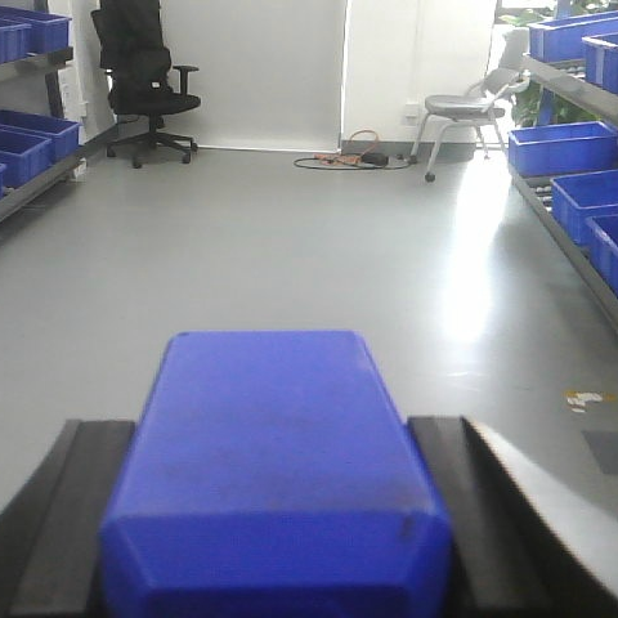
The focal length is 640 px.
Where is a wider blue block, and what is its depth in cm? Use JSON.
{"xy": [276, 495], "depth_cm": 8.3}
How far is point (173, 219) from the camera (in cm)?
321.1
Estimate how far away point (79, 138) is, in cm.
388.5
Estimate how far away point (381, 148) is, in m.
4.318
